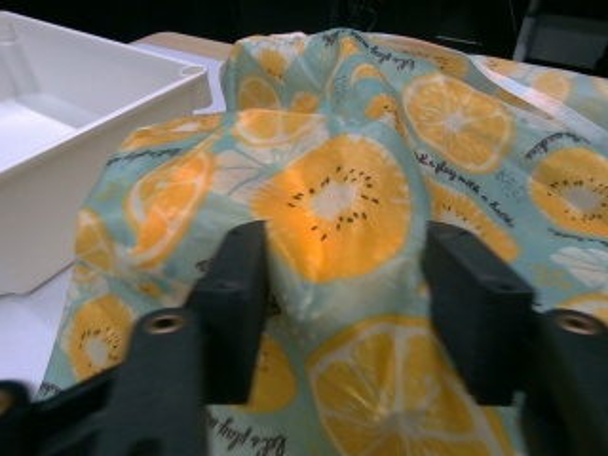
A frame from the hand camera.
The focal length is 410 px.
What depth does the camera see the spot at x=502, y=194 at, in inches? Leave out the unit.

6.3

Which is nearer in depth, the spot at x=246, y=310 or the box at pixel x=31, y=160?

spot at x=246, y=310

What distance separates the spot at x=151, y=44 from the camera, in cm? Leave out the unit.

57.7

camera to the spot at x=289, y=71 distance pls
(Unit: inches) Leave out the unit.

7.6

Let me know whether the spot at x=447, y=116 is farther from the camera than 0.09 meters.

yep

